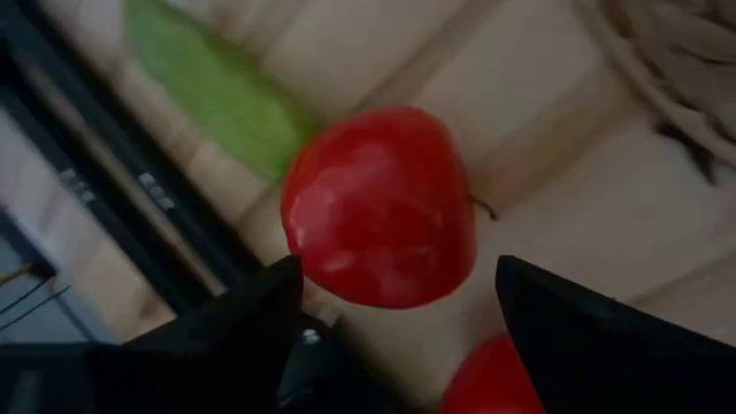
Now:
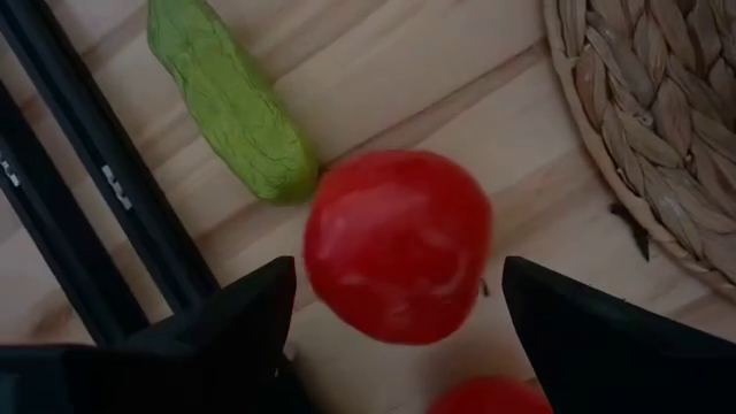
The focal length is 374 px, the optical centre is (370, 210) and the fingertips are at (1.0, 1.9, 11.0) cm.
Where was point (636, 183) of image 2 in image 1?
[687, 93]
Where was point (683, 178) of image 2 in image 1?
out of view
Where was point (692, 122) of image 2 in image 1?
out of view
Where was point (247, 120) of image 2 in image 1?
[235, 109]
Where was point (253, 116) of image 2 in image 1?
[239, 104]
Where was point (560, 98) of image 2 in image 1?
[571, 2]
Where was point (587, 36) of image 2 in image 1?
out of view
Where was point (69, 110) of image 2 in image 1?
[105, 131]
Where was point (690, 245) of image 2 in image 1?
out of view
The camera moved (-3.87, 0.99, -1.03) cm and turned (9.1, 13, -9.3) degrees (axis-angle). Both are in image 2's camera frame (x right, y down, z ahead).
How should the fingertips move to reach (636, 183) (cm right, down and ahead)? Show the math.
Match in image 1: (687, 93)
Lens distortion: small
Corrected for the turn = (687, 93) rotated by (-9.1, -13, 9.3) degrees = (565, 205)
Shift in x = 565 - 636 = -71 px
Pixels from centre = 565 - 370 = 195 px
Depth = (focal length * move right - pixels from centre * move ahead) / shift = (374 * (-3.87) - 195 * (-1.03)) / (-71) = (-1447.38 - (-200.85)) / (-71) = -1246.53 / (-71) = 17.6 cm
Right of the camera: about 12.7 cm
Down from the camera: about -1.3 cm
Offset = (right, down, depth) - fingertips = (12.7, -1.3, 17.6) - (1.0, 1.9, 11.0) = (11.7, -3.2, 6.6) cm
Between the fingers? no
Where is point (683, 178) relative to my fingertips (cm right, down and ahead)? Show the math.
Match in image 1: out of view, so can't triangulate
Depth: about 16.9 cm
Right of the camera: about 14.4 cm
Down from the camera: about -1.5 cm
Offset = (right, down, depth) - fingertips = (14.4, -1.5, 16.9) - (1.0, 1.9, 11.0) = (13.4, -3.4, 5.9) cm
Between the fingers? no
